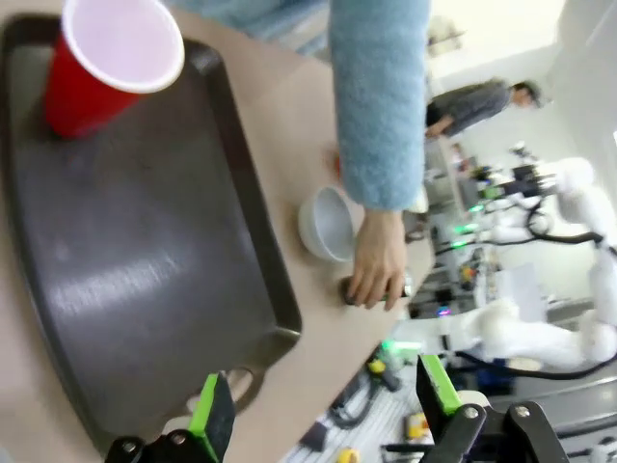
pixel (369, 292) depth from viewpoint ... 50.6 cm
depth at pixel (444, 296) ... 250.4 cm
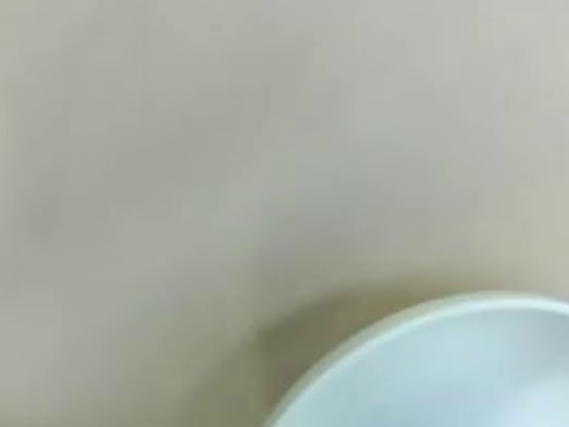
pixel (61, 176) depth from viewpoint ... 18.7 cm
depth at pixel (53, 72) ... 18.5 cm
